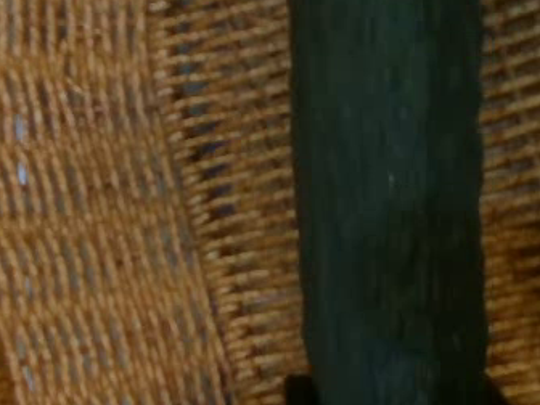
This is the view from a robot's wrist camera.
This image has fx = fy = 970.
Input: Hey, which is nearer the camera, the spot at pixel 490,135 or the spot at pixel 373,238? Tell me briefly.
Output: The spot at pixel 373,238, I think.
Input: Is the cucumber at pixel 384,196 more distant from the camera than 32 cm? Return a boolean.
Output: False
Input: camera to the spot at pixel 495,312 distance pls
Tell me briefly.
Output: Approximately 23.5 cm.
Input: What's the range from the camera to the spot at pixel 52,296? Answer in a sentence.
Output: Its depth is about 24.1 cm.
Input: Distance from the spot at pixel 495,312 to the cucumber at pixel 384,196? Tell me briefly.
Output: roughly 10.2 cm
